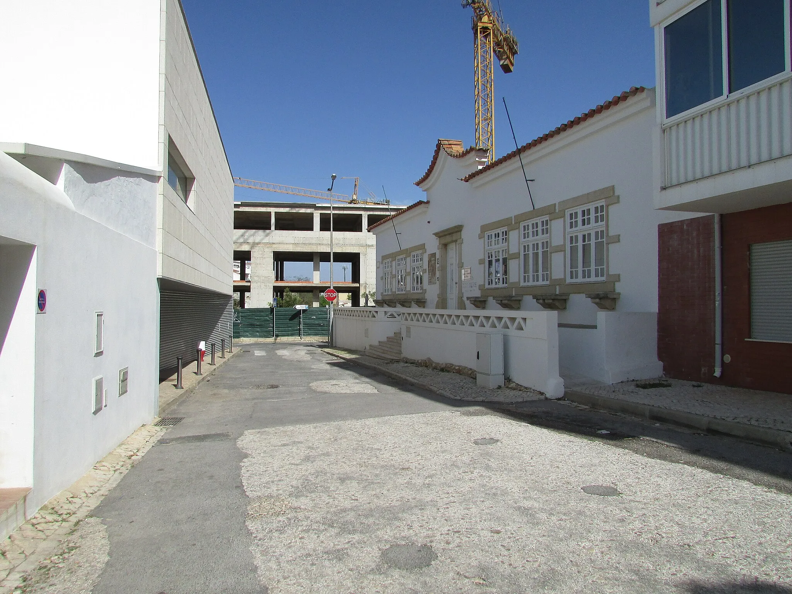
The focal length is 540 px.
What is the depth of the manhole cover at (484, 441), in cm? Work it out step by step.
Edges: (472, 441), (498, 441)
Actual size ≈ 34.6 cm
Size in pixels = 498 - 472 = 26 px
Distance = focal length × actual size / size in pixels = 540 × 34.6 / 26 = 718.6 cm
